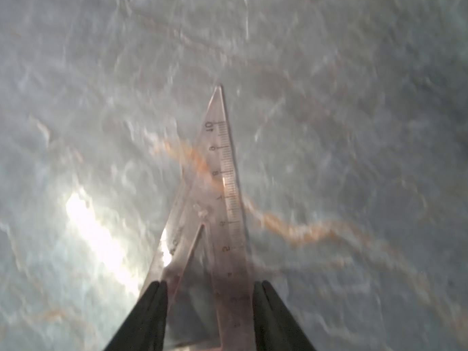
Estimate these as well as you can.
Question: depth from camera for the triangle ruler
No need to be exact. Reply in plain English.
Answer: The camera is 4 inches from the triangle ruler.

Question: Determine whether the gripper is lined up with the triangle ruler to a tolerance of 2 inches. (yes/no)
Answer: Yes

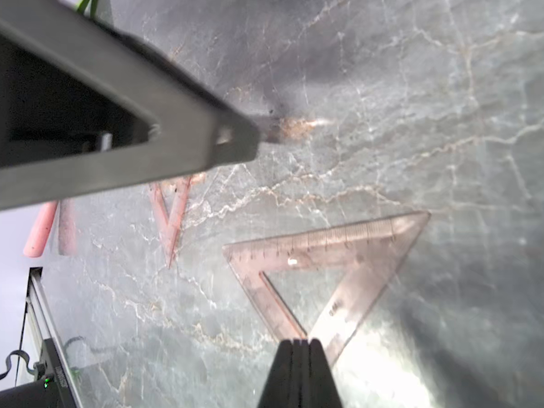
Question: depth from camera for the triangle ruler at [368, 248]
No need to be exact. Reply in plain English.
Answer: The camera is 5 inches from the triangle ruler at [368, 248].

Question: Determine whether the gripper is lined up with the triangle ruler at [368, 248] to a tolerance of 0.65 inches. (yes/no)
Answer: No

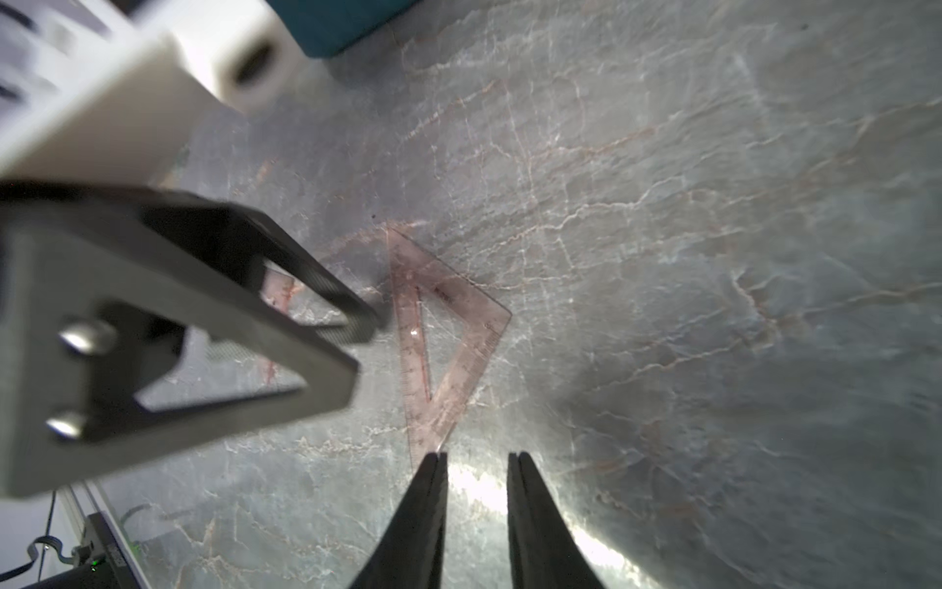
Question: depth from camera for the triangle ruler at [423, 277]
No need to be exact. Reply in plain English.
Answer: The camera is 6 inches from the triangle ruler.

